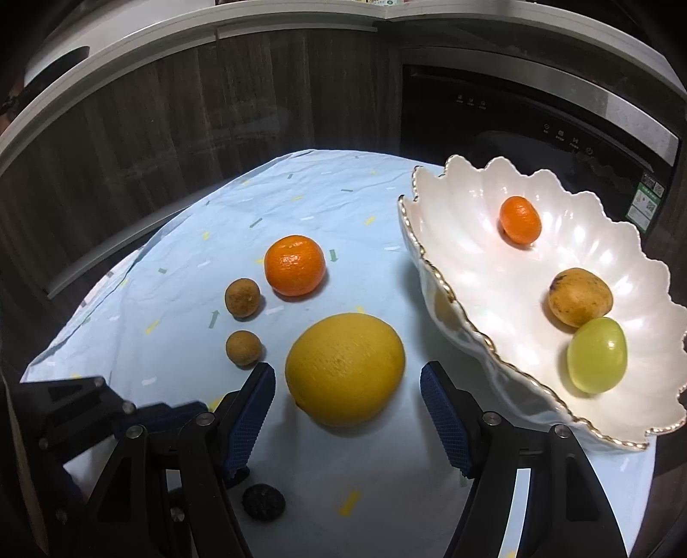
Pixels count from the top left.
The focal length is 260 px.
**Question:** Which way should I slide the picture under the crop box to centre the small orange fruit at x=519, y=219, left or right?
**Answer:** Left

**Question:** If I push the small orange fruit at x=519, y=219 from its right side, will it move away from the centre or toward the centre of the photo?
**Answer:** Toward the centre

